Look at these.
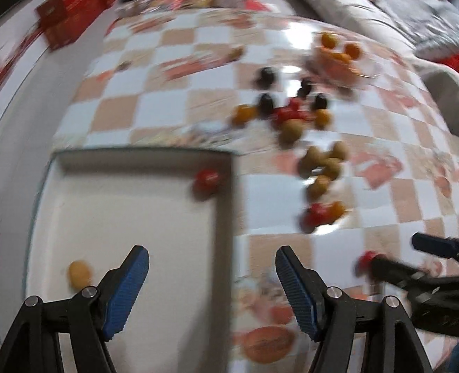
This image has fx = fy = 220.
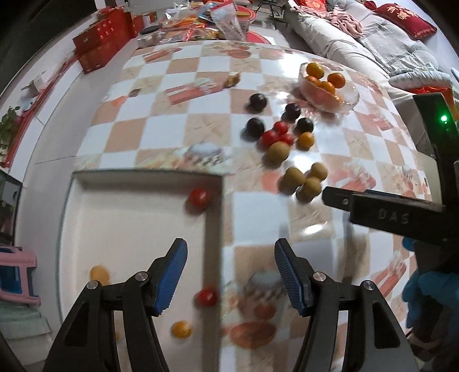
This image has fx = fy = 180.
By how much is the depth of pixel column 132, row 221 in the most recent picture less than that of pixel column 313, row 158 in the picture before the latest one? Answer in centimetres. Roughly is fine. 3
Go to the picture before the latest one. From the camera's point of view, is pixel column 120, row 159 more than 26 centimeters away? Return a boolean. False
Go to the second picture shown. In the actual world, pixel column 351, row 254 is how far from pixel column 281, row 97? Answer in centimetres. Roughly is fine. 28
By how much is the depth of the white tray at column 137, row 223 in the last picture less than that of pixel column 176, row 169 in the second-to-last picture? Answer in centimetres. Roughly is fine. 3
